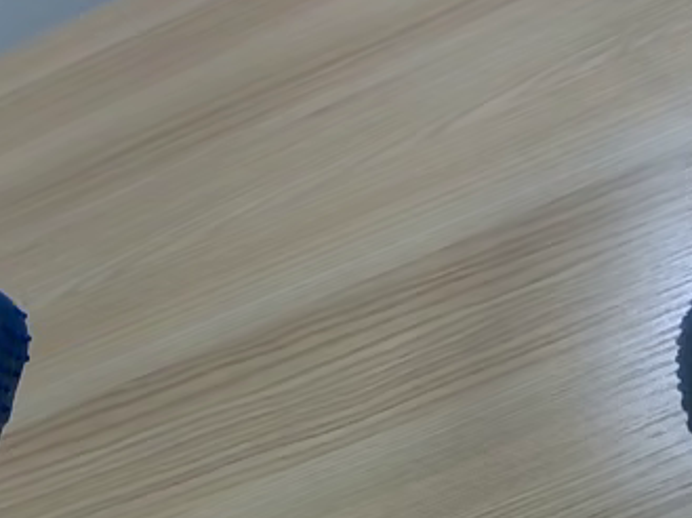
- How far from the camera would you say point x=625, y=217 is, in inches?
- Measured from the camera, point x=625, y=217 is 14.7 inches away.
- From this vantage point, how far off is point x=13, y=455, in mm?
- Measured from the camera, point x=13, y=455 is 383 millimetres away.
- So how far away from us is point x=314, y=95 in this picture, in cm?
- Along the camera's viewing axis, point x=314, y=95 is 49.8 centimetres out.
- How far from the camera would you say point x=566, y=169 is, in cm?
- The camera is separated from point x=566, y=169 by 40.1 centimetres.
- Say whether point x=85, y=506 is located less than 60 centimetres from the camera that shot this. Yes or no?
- Yes
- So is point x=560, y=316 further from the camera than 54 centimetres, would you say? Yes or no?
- No
